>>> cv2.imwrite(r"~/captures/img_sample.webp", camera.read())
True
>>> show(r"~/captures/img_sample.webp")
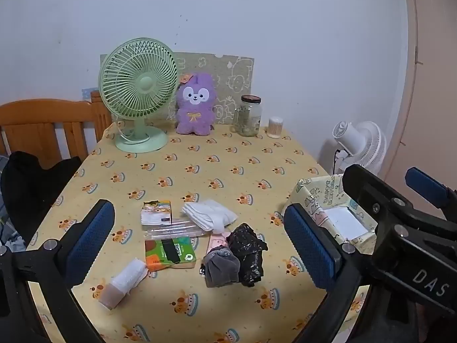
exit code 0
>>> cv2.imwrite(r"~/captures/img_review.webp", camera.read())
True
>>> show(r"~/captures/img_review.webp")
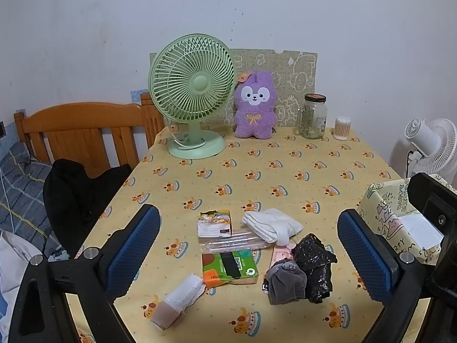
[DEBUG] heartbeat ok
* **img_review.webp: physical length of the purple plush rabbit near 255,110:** 227 mm.
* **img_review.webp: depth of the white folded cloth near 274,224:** 305 mm.
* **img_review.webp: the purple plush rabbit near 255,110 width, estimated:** 131 mm.
